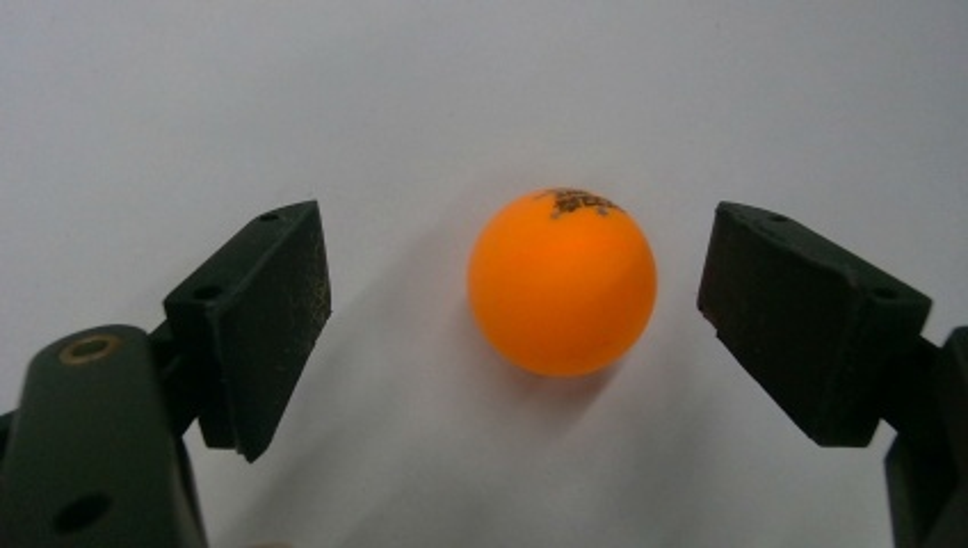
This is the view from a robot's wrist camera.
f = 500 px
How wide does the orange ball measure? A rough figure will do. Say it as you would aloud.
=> Thirty-seven millimetres
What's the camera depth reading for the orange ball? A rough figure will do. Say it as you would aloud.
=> Ninety-one millimetres
